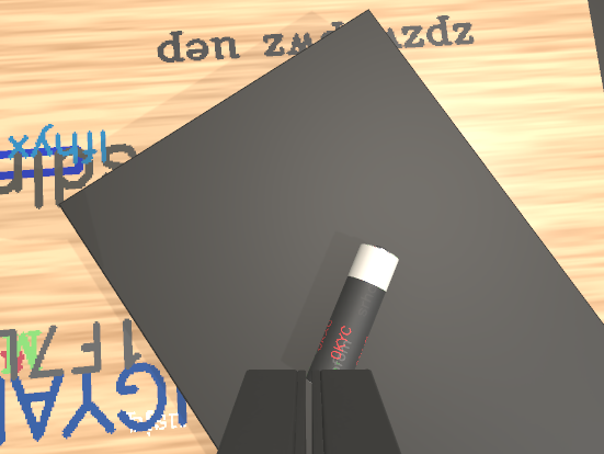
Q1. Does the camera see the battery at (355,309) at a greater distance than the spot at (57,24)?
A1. No

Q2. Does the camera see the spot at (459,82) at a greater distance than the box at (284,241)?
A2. Yes

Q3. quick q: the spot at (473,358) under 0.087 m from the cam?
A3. No

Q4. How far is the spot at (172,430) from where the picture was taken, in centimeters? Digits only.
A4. 19

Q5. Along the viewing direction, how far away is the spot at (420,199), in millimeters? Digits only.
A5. 184

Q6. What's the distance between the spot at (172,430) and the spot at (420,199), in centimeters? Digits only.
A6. 13

